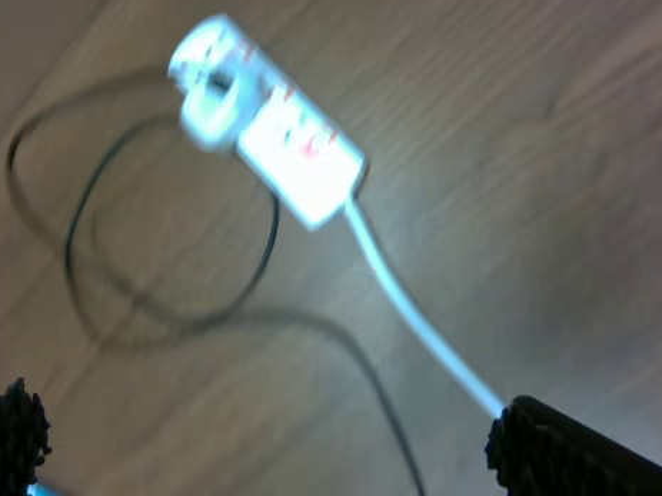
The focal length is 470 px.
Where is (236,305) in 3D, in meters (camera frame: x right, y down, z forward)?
(-0.087, 0.052, 0.419)

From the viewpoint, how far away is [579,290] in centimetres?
35.8

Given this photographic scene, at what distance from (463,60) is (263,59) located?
0.170m

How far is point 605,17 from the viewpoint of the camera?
357 mm

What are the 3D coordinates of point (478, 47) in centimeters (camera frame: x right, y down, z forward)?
(11.4, -15.7, 37.6)

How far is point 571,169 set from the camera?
1.183 ft

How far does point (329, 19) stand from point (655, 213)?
11.47 inches

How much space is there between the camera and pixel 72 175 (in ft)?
1.522

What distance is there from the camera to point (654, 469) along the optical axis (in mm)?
71

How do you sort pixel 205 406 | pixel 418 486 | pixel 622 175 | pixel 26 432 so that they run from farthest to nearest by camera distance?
pixel 205 406
pixel 418 486
pixel 622 175
pixel 26 432

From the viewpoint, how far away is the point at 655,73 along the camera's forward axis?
350mm

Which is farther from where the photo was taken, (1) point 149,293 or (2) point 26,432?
(1) point 149,293

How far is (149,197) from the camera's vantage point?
44.2 cm

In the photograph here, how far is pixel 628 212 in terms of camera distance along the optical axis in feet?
1.155

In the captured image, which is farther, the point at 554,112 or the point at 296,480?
the point at 296,480

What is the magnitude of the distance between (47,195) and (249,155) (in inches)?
9.87

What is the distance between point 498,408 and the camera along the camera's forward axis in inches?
14.49

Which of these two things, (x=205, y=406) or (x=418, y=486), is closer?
(x=418, y=486)

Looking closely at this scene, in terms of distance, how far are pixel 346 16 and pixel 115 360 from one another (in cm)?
39.2

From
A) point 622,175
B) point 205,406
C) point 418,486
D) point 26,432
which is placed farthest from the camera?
point 205,406

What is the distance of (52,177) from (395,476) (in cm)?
44.8

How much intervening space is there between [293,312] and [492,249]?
0.169 m

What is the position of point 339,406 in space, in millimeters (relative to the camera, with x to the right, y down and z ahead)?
(6, 135, 397)
